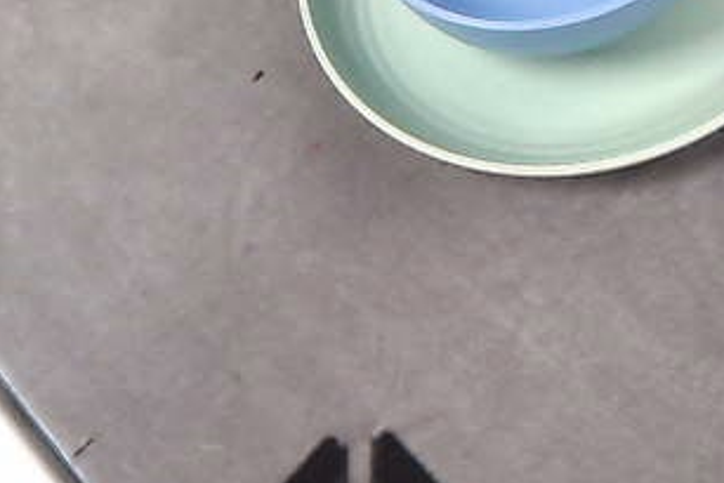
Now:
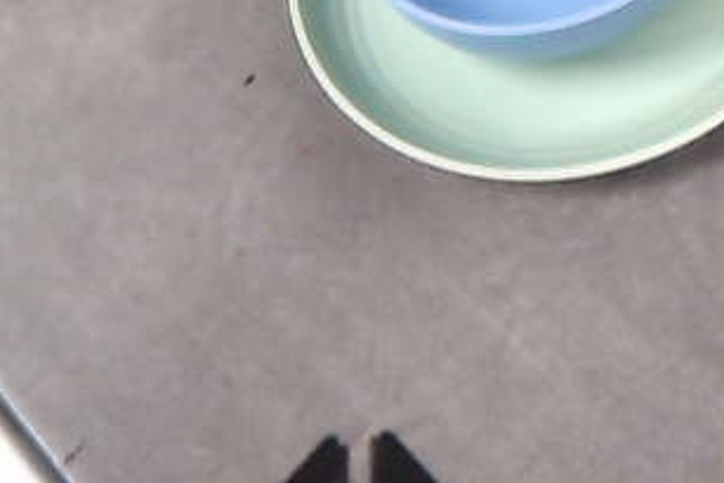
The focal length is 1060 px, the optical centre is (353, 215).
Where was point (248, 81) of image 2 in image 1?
[257, 77]
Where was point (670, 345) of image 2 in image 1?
[683, 341]
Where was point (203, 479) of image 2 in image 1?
[213, 475]
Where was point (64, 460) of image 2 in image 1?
[74, 455]
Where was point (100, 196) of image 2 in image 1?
[109, 192]
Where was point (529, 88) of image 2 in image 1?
[540, 83]
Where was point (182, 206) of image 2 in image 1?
[191, 202]
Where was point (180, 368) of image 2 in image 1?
[189, 364]
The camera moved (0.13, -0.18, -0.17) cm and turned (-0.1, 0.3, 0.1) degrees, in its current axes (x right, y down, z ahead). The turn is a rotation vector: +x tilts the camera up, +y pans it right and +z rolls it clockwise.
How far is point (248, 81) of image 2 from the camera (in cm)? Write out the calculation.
Match in image 1: (257, 77)
Lens distortion: small
Corrected for the turn = (257, 77) rotated by (0.1, -0.3, -0.1) degrees = (251, 75)
Disparity in y = 75 - 81 = -6 px, too small to triangulate
Estimated depth ≈ 42.8 cm
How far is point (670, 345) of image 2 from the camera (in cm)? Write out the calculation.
Match in image 1: (683, 341)
Lens distortion: small
Corrected for the turn = (683, 341) rotated by (0.1, -0.3, -0.1) degrees = (677, 338)
Disparity in x = 677 - 670 = 7 px, too small to triangulate
Estimated depth ≈ 34.2 cm
